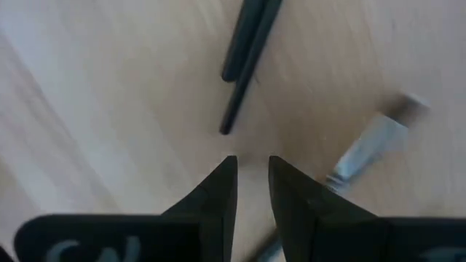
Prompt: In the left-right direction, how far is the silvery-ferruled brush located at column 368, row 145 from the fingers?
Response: right 46 mm

